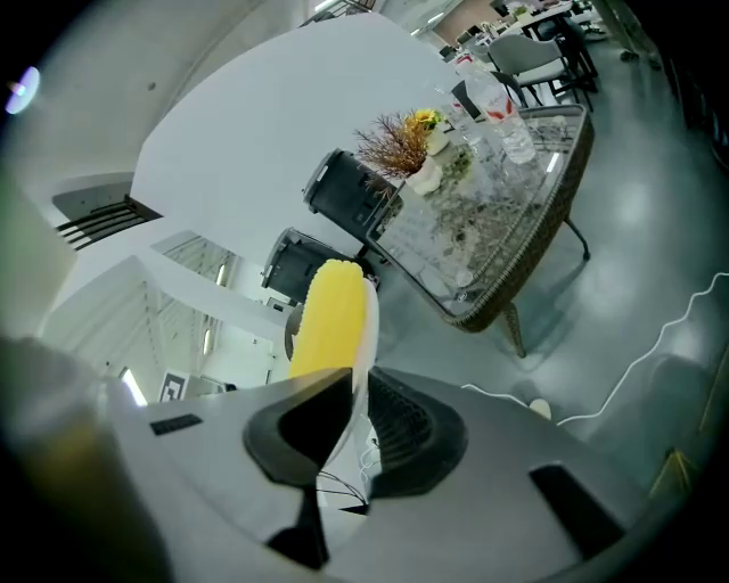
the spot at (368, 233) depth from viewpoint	75.9 centimeters
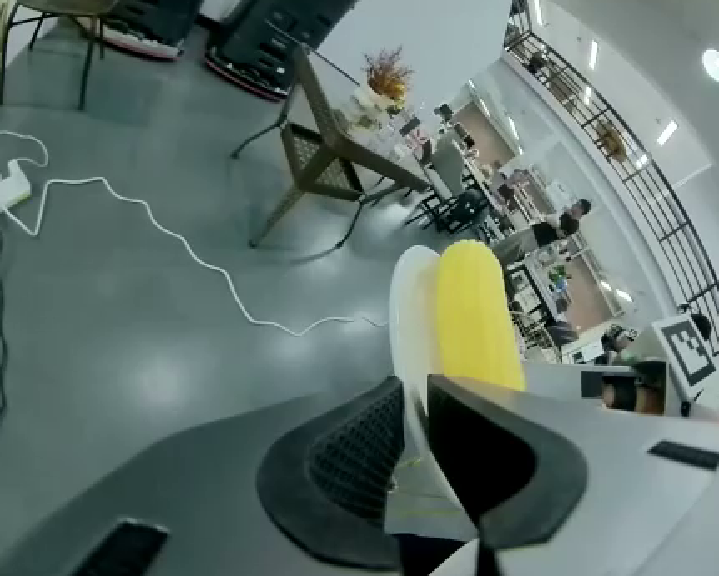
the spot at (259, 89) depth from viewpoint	145.6 centimeters
